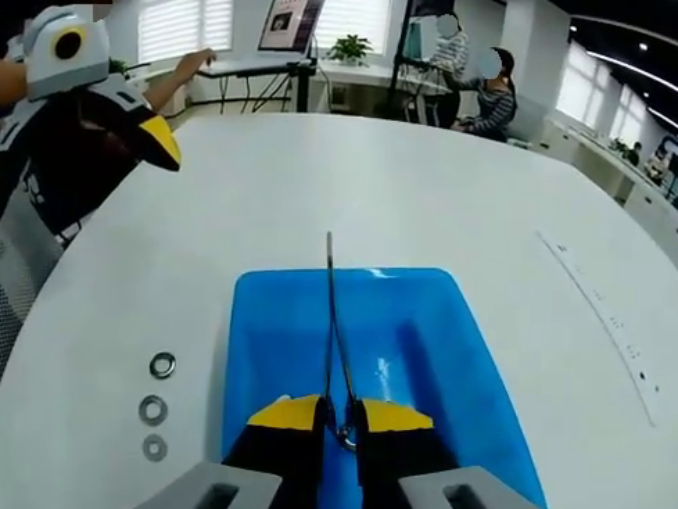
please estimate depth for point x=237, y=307 5.3 in.
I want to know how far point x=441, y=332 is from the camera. 6.3 in.
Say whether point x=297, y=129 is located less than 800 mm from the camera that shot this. Yep.
